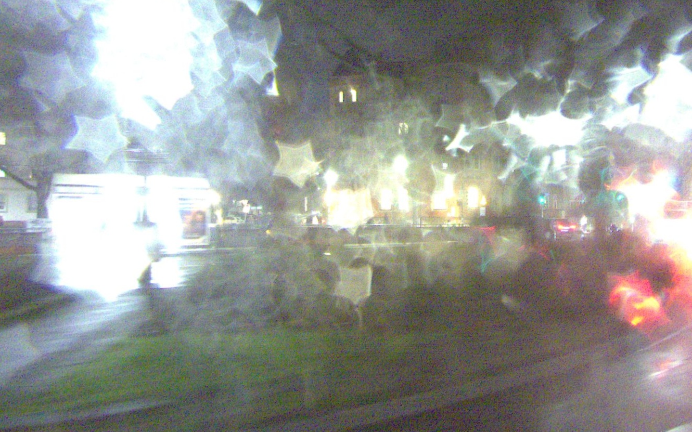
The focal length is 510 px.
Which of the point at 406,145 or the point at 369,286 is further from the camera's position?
the point at 406,145

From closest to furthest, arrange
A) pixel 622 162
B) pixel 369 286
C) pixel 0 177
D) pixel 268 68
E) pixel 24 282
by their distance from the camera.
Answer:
pixel 268 68, pixel 369 286, pixel 24 282, pixel 622 162, pixel 0 177

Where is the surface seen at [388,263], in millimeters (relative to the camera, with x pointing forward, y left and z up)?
(8757, -745, -775)

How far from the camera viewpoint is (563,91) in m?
16.6

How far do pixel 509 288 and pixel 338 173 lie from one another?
5194 centimetres

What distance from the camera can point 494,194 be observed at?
2178 inches

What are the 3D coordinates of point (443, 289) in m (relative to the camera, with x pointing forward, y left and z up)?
(7.34, -1.42, -1.02)

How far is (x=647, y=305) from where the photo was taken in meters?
7.25

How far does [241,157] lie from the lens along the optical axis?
41.9 meters

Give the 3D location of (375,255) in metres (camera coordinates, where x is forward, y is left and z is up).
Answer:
(9.42, -0.56, -0.69)

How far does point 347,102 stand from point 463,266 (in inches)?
2028

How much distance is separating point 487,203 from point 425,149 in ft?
29.0

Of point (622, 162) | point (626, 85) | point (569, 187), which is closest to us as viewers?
point (626, 85)

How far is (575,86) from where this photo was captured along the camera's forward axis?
12362 millimetres

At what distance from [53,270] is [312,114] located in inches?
1452

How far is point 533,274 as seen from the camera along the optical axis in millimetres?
8534

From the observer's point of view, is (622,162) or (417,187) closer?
(622,162)

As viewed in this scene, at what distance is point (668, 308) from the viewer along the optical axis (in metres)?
6.53

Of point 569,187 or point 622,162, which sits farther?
point 569,187

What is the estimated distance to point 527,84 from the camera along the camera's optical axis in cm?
985

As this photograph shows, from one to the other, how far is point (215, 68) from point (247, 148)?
38635 millimetres

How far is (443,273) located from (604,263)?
3.25 metres

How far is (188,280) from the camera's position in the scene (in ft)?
25.7
